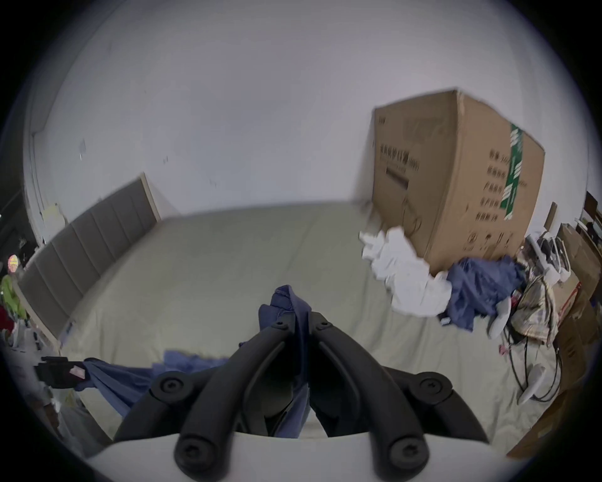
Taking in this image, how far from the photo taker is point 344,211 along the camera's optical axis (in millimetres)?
848

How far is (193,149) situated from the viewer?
0.845 m

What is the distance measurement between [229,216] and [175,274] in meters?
0.469

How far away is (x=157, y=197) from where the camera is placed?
1028 millimetres

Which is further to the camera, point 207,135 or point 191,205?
point 191,205

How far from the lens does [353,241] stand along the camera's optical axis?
24.75 inches

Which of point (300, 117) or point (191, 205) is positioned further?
point (191, 205)

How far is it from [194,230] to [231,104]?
69.6cm

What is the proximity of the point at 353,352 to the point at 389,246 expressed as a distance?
1.714 feet

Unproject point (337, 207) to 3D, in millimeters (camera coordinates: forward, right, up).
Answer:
(892, 187, 175)

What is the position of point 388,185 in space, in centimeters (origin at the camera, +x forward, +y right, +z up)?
(68.5, 37.7, 24.0)

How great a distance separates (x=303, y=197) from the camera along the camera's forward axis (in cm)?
98.7

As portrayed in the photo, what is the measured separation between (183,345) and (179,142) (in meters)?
1.083

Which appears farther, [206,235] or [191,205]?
[191,205]

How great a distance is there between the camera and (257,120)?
75.9 centimetres

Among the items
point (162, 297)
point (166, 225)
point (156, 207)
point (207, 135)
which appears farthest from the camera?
point (156, 207)

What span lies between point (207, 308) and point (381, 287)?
18.75 inches

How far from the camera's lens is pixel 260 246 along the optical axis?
65.3 cm

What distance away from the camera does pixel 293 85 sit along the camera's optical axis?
646mm

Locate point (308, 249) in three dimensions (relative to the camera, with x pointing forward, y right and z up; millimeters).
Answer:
(615, 26, -26)

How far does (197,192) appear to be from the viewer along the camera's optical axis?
1001mm

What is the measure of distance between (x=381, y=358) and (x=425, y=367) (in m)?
0.101

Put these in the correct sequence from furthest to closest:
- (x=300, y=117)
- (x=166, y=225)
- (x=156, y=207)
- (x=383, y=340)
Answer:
(x=156, y=207) > (x=166, y=225) > (x=300, y=117) > (x=383, y=340)
